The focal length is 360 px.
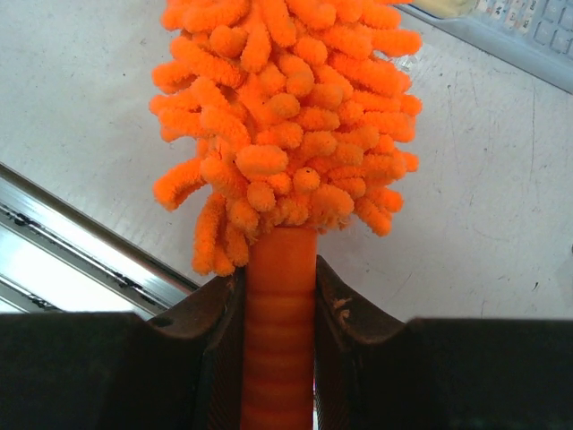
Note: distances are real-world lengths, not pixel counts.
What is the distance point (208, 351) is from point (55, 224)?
5.83 inches

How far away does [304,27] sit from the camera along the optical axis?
110mm

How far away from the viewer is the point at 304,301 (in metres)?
0.121

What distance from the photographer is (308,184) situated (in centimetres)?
11.0

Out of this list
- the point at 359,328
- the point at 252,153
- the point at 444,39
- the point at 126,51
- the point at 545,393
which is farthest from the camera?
the point at 444,39

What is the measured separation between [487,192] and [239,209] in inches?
6.44

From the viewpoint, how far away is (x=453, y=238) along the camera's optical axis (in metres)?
0.203

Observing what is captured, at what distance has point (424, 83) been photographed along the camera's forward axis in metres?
0.197

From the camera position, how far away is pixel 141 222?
0.177 metres

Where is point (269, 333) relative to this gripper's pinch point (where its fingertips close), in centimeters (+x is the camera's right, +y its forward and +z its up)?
(-0.4, -3.2, -2.1)

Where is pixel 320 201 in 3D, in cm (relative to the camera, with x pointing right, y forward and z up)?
(1.1, 11.4, 0.6)

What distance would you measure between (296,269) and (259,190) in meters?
0.032

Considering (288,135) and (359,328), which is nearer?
(359,328)

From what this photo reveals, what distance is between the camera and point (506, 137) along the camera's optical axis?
0.206 metres

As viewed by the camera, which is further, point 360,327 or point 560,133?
point 560,133

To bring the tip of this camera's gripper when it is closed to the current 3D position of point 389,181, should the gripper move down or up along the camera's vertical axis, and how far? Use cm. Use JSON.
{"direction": "up", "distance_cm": 3.0}

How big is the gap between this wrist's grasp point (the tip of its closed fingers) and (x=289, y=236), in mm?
32

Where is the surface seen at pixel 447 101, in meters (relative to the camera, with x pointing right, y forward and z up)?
(0.092, 0.200, 0.066)

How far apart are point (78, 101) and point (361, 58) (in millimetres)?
138

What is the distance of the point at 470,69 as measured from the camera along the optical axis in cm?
20.1

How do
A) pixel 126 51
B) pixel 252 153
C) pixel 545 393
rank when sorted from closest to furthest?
pixel 545 393 → pixel 252 153 → pixel 126 51

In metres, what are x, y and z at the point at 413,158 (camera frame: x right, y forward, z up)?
(0.045, 0.124, 0.021)

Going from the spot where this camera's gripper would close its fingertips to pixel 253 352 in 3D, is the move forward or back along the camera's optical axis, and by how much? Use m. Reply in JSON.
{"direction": "back", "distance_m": 0.032}

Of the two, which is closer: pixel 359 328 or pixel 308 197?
pixel 359 328

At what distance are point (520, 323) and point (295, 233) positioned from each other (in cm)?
8.9

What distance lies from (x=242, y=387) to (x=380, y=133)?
0.093m

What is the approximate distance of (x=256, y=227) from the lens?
113mm
